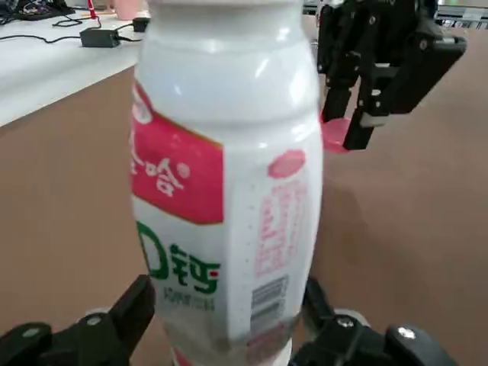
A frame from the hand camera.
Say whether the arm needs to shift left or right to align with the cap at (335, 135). right
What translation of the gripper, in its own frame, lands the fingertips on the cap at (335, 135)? 0.093m right, 0.084m up, 0.142m forward
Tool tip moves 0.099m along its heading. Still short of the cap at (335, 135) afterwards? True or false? true
